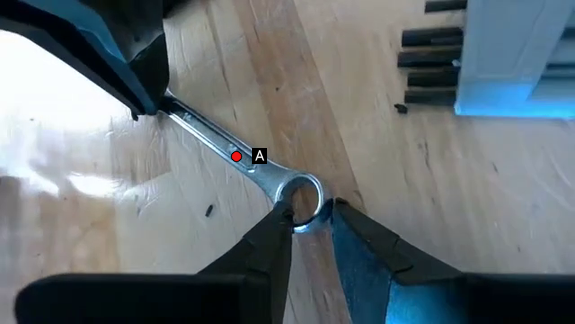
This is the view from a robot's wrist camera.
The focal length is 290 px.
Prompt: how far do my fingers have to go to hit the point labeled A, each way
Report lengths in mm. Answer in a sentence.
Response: The displacement from the fingertips to the point labeled A in the end-effector frame is 33 millimeters to the left, 17 millimeters up and 19 millimeters forward.

